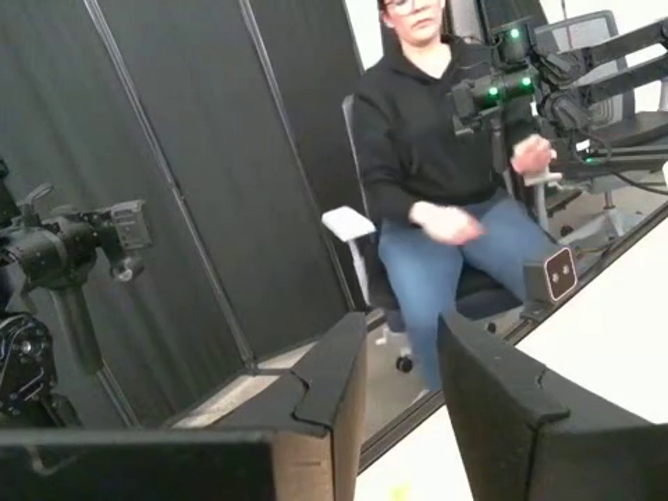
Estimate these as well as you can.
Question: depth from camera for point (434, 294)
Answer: 1.0 metres

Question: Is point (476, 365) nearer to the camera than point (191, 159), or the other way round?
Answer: point (476, 365)

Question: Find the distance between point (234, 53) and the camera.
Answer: 1.8 metres

